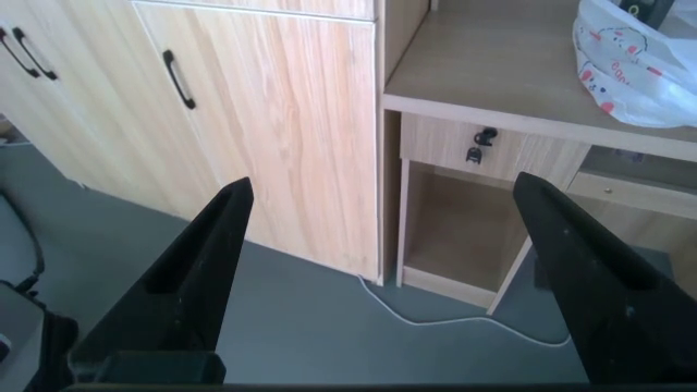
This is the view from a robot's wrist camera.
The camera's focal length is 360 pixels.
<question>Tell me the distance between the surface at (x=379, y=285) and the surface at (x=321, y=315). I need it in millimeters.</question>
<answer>Around 187 mm, point to point.</answer>
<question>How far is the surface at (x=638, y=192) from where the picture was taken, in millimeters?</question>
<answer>I'd say 544 mm.</answer>
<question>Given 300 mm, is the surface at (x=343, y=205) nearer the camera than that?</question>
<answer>no</answer>
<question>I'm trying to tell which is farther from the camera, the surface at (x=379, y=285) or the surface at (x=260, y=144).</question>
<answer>The surface at (x=379, y=285).</answer>
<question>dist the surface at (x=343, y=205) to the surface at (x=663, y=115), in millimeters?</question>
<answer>About 539 mm apart.</answer>
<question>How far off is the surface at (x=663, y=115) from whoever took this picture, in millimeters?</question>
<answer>Depth: 432 mm.</answer>
